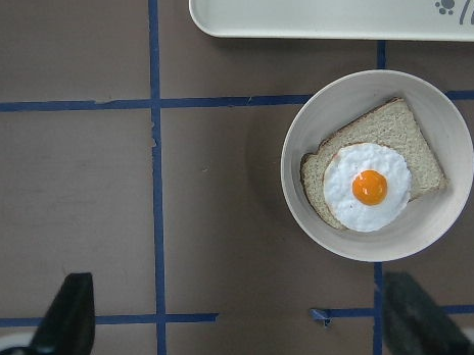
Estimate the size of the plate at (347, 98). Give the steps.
Real size ≈ 19.7 cm
Edges: (281, 165), (473, 165)
Size in pixels = 473 - 281 = 192 px
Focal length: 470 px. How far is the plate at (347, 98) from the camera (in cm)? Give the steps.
Depth = focal length × real size / size in pixels = 470 × 19.7 / 192 = 48.2 cm
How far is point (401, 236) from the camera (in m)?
0.499
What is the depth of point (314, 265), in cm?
51.6
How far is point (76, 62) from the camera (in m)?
0.497
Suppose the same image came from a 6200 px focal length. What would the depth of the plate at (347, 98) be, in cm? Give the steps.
Depth = focal length × real size / size in pixels = 6200 × 19.7 / 192 = 636.1 cm
